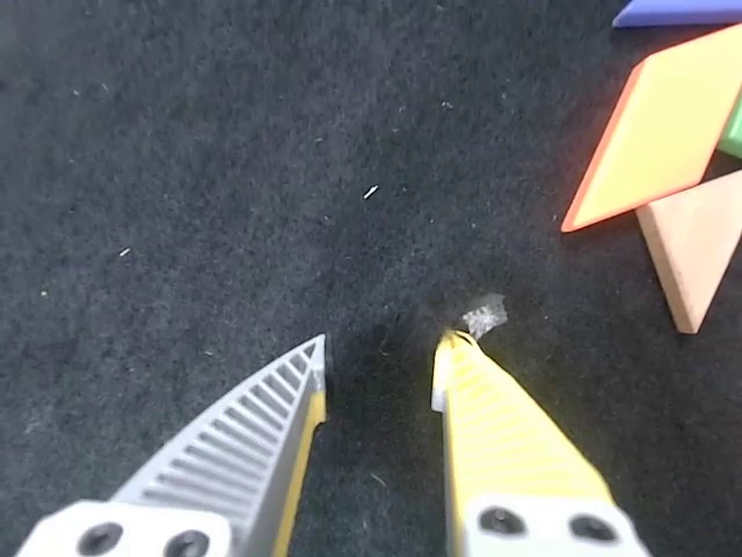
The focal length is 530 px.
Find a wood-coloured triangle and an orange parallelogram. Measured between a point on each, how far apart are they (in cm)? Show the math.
Wood-coloured triangle: pixel (691, 229), depth ≈ 13.2 cm
Orange parallelogram: pixel (678, 98), depth ≈ 13.3 cm
Gap across the image ≈ 3.3 cm
Depth gap = 13.3 - 13.2 = 0.1 cm
Total distance = √(gap across the image² + depth gap²) = √(3.3² + 0.1²) = 3.3 cm
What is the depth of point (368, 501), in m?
0.14
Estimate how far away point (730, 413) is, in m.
0.14
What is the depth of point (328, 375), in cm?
14.1
